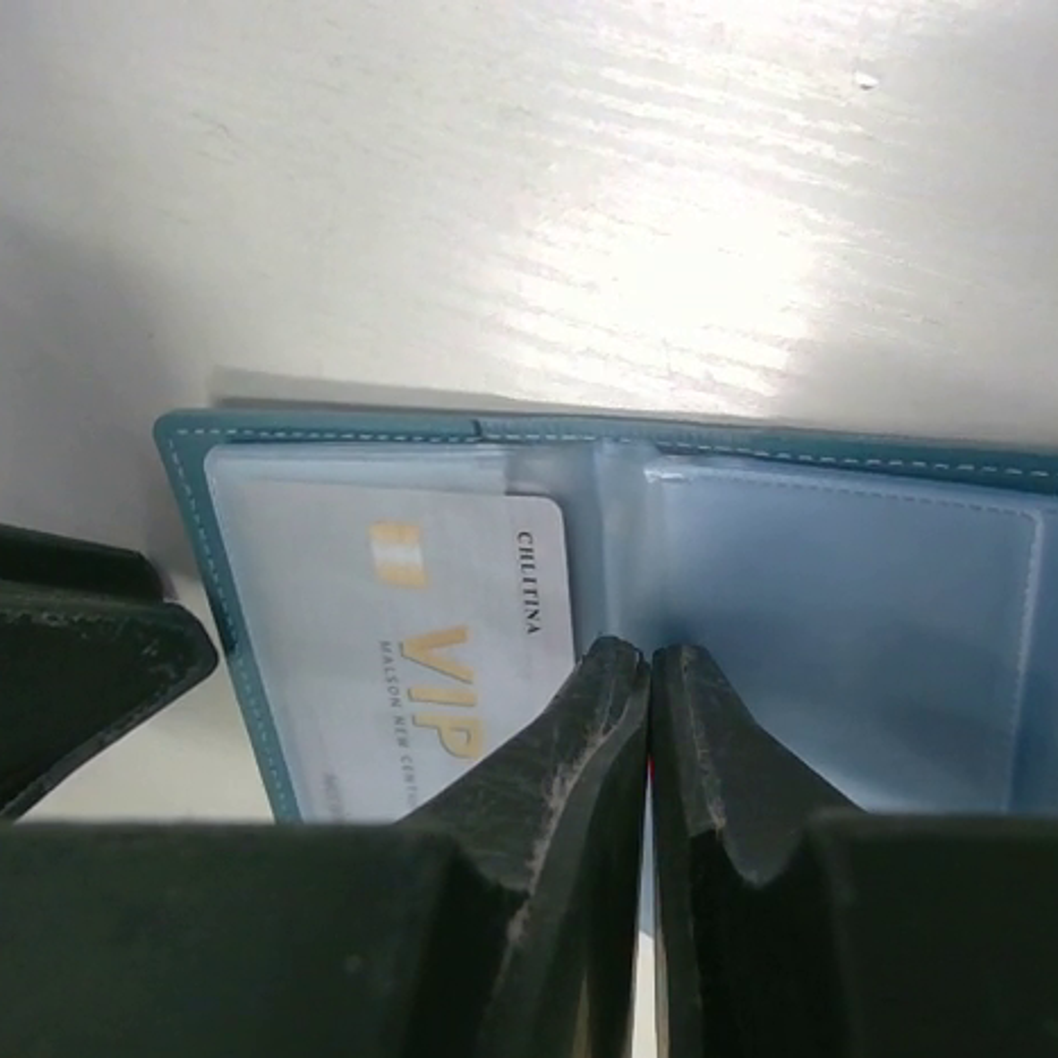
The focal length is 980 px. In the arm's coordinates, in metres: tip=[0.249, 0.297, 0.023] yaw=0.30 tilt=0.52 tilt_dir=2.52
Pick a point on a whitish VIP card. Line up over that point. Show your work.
Whitish VIP card: pixel (402, 583)
Where the gripper would land: (649, 659)
Error right in the image ~ -0.042 m
Error up in the image ~ 0.007 m
Image right, in the arm's axes = (cos(yaw), sin(yaw)) = (cos(0.30), sin(0.30)) = (0.955, 0.296)
Image up, in the arm's axes = (-sin(yaw), cos(yaw)) = (-0.296, 0.955)
Move = error right * image right + error up * image up = -0.042 * (0.955, 0.296) + 0.007 * (-0.296, 0.955) = (-0.042, -0.006) m
Target = tip + move = (0.249, 0.297) + (-0.042, -0.006) = (0.207, 0.291) m
Distance to move = sqrt((-0.042)**2 + (-0.006)**2) = 0.042 m
Already lined up (within 0.02 m)? 0.042 >= 0.02, so no
